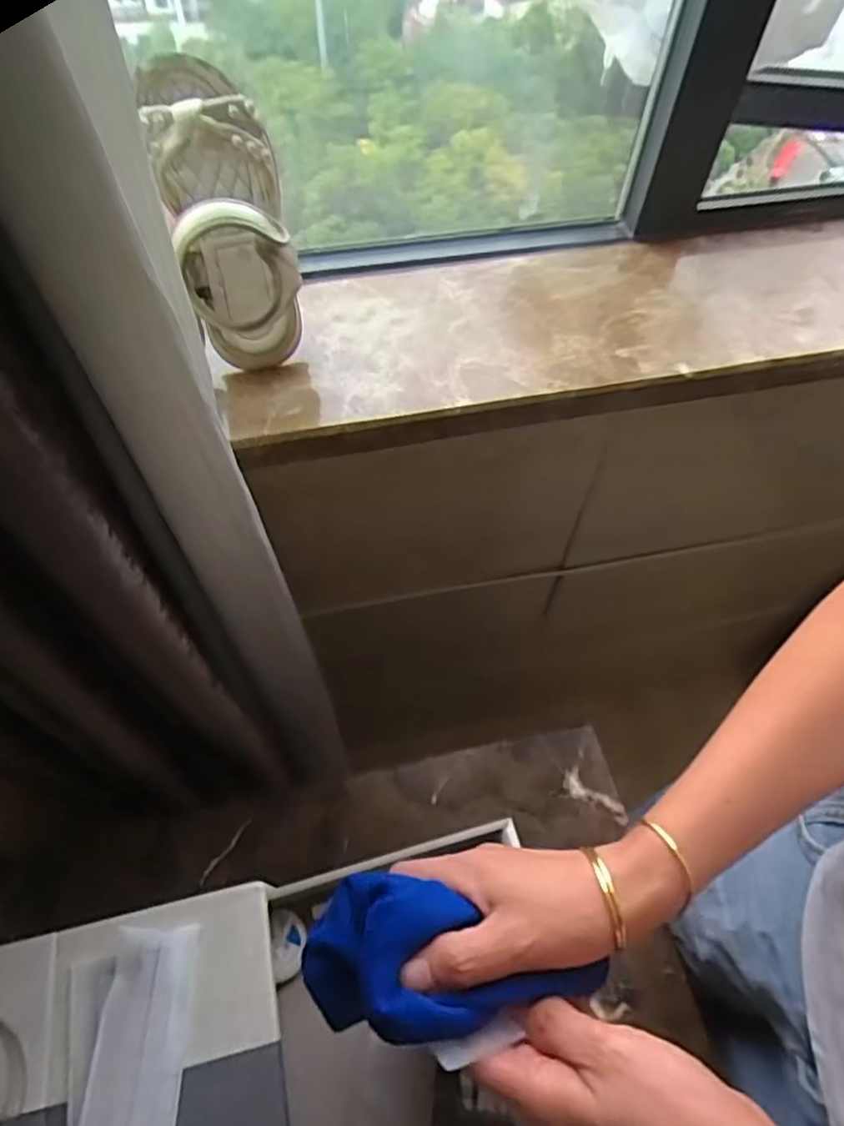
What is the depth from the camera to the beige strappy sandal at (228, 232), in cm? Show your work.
Edge pixels: (177, 52), (264, 370)
Physical span across the line of sight ≈ 22.8 cm
Span in the image = sqrt((264 - 177)^2 + (370 - 52)^2) = 330 px
Focal length ≈ 650 px
Distance from the camera = focal length * physical span / span in the image = 650 * 22.8 / 330 = 44.9 cm
